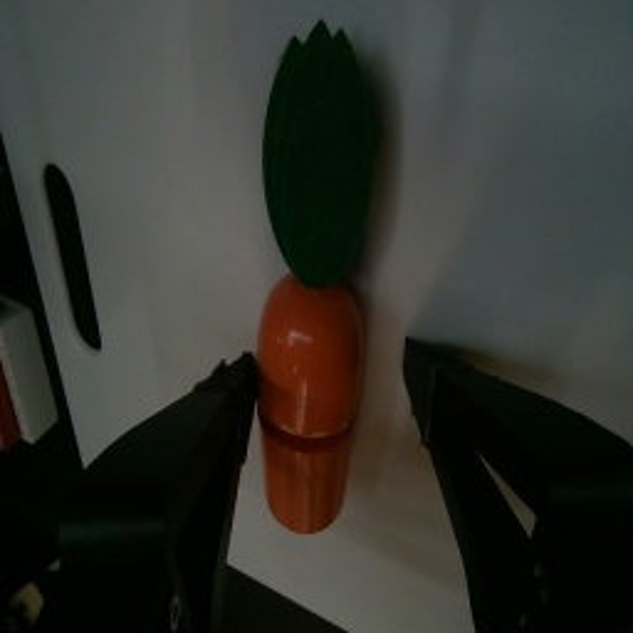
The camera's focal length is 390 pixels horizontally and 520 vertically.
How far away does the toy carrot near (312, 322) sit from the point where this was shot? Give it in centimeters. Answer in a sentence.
Seen from the camera, the toy carrot near (312, 322) lies at a depth of 13.4 centimeters.
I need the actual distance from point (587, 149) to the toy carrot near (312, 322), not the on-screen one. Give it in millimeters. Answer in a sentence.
The estimated distance from the toy carrot near (312, 322) to point (587, 149) is 93 millimeters.
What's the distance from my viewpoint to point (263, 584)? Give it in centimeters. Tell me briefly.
In camera coordinates, point (263, 584) has a depth of 27.3 centimeters.
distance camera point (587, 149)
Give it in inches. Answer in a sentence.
The estimated depth of point (587, 149) from the camera is 4.5 inches.
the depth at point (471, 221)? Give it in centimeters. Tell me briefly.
Point (471, 221) lies at roughly 13.5 centimeters from the camera.
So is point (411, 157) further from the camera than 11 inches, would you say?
no
